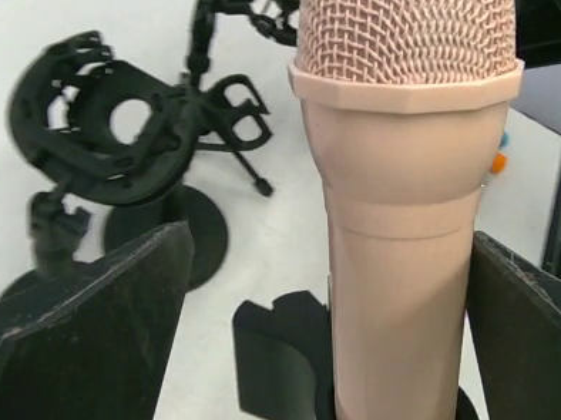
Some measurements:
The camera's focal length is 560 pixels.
Suppose the picture is rotated 270 degrees clockwise. Is the microphone then in the top or bottom half?

top

Would lifting the microphone straight up in the picture leave it on the left side of the image?

no

